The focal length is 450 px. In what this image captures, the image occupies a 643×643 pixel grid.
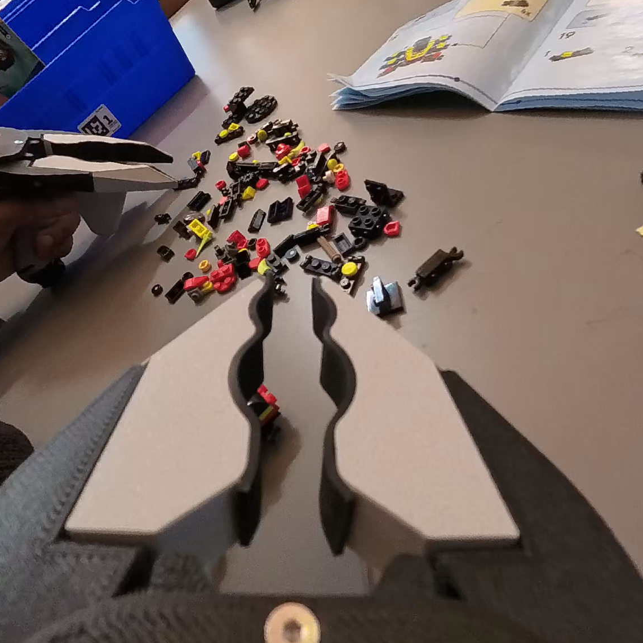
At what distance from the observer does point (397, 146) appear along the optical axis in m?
0.286

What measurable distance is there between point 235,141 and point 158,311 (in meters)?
0.182

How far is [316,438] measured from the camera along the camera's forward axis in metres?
0.196

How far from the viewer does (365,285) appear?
233 millimetres

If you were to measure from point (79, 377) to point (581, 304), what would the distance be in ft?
0.961

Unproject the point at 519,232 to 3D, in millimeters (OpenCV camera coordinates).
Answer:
(88, -40, 211)

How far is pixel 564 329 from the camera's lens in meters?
0.177

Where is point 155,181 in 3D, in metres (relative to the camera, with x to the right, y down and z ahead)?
(-0.131, -0.110, 0.347)

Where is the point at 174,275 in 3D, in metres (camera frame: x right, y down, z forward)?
(-0.106, -0.033, 0.316)

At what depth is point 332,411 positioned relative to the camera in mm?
200

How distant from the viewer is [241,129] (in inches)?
15.51

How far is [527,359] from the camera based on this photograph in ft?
0.579

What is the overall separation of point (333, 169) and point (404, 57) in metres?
0.093

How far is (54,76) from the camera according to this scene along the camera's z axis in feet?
1.468

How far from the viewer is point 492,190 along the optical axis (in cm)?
23.1
